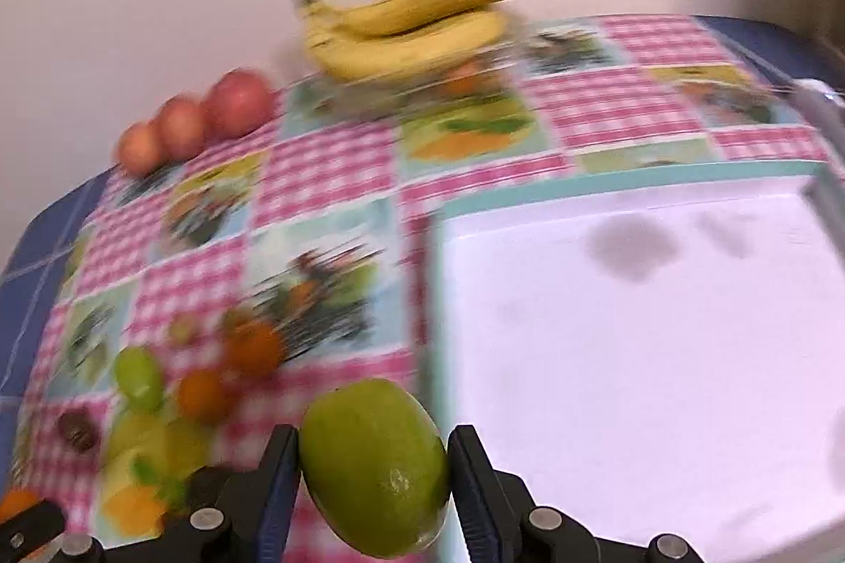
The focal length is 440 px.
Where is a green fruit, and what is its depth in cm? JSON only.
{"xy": [373, 460], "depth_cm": 10.1}
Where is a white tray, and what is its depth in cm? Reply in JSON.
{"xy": [688, 350], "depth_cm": 18.3}
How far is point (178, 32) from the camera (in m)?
0.406
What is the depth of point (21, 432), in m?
0.339
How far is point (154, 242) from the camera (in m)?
0.385
